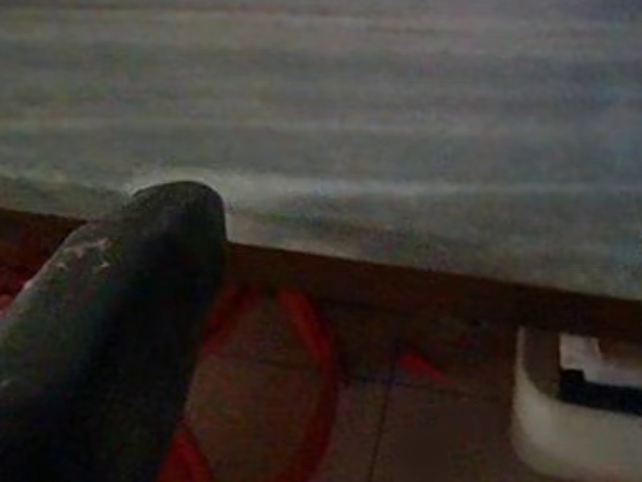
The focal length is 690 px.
Input: Looking at this photo, what's the depth of the spot at (x=491, y=279)?
(1) 0.6 inches (2) 5.9 inches (3) 1.3 inches (4) 2.7 inches
Output: 2
Input: Roughly how much farther back than the spot at (x=637, y=156) is the spot at (x=523, y=12)?
(1) 1.7 inches (2) 0.2 inches (3) 0.5 inches (4) 0.9 inches
Output: 1
Input: If I'm looking through this camera, how far away is the spot at (x=430, y=272)?
(1) 2.0 inches (2) 10.7 inches (3) 3.4 inches (4) 6.1 inches
Output: 4
Input: Tell me how far into the scene the spot at (x=160, y=143) sits, measured from the camera.
(1) 11.5 inches (2) 4.4 inches (3) 7.1 inches (4) 2.7 inches
Output: 3
